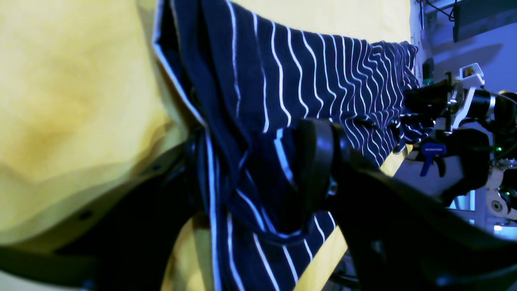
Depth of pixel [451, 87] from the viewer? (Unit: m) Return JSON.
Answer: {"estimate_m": 0.426}
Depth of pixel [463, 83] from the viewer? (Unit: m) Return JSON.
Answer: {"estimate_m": 0.424}
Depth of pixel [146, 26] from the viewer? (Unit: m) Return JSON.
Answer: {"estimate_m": 0.097}
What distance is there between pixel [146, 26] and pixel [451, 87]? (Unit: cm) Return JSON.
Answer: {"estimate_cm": 53.9}
